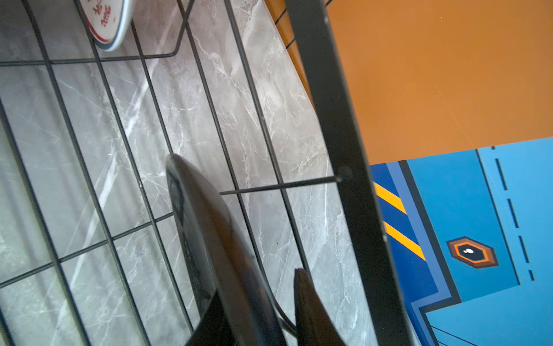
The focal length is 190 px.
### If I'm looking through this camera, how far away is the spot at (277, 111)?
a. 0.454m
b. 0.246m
b

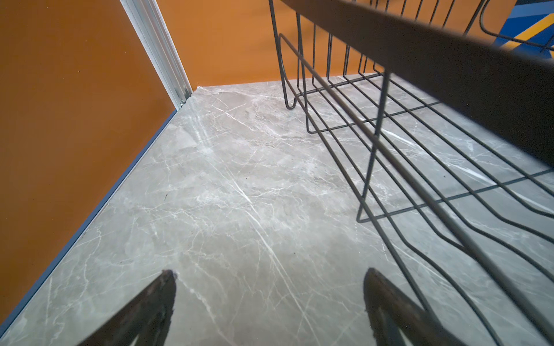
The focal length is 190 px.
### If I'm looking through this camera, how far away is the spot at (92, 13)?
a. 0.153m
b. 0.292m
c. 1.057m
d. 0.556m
b

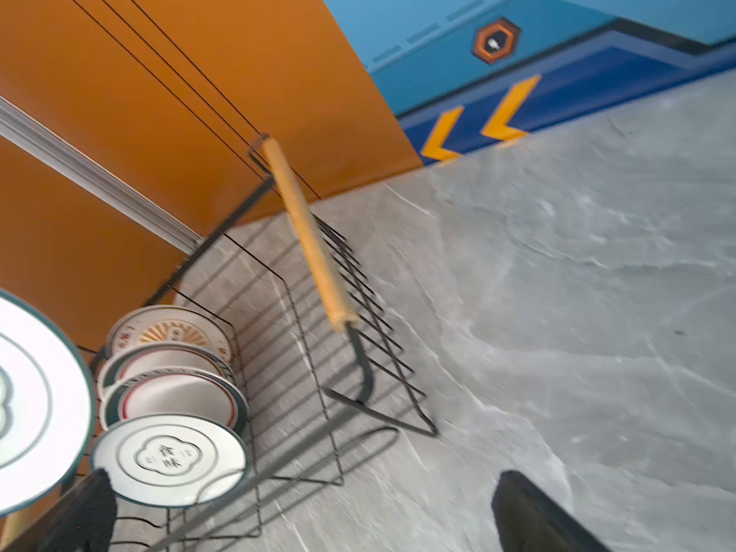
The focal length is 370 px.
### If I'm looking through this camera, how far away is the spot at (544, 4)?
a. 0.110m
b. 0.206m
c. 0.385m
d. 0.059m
c

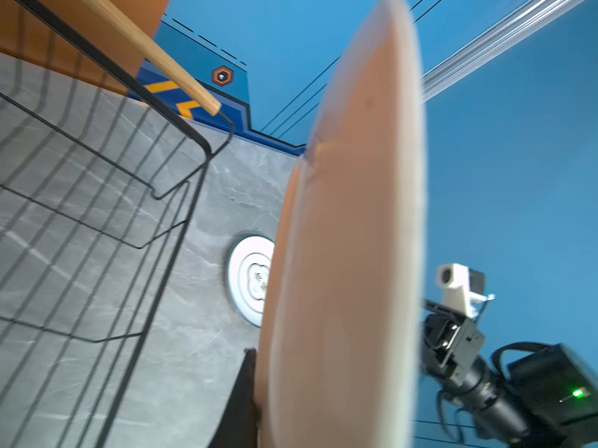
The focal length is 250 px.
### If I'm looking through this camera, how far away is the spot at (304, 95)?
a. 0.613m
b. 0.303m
a

